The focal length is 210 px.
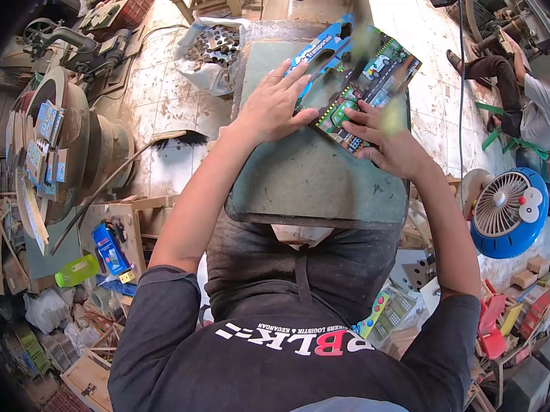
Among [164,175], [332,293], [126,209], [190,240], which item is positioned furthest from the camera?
[164,175]

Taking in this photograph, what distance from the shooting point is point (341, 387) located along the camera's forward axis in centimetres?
16.1

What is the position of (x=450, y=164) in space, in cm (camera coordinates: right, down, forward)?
(107.6, -26.4, 96.0)

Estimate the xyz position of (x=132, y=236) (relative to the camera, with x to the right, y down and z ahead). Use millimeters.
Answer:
(-509, 105, 622)

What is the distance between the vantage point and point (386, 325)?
0.986 metres

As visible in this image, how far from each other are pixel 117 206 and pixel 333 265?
724 millimetres

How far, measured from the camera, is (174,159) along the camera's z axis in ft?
3.547

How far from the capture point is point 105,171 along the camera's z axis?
82.4 cm

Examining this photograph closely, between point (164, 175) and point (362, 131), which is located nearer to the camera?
point (362, 131)

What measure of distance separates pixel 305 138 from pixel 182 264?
29.5 cm

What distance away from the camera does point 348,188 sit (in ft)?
1.220

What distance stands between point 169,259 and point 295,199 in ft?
0.781

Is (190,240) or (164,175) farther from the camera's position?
(164,175)

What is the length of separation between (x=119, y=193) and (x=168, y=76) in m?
0.808

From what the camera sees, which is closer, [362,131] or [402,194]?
[362,131]

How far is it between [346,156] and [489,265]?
175.3cm

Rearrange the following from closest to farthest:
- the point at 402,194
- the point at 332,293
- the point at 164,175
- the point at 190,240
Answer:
1. the point at 190,240
2. the point at 402,194
3. the point at 332,293
4. the point at 164,175

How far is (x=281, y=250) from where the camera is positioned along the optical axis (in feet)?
1.531

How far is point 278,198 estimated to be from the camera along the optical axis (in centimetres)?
38.2

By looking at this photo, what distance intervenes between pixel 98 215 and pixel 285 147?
767mm

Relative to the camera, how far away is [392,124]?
0.292 meters

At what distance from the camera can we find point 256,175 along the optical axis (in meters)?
0.381

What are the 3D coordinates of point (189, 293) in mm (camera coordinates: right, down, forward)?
(-123, 122, 265)
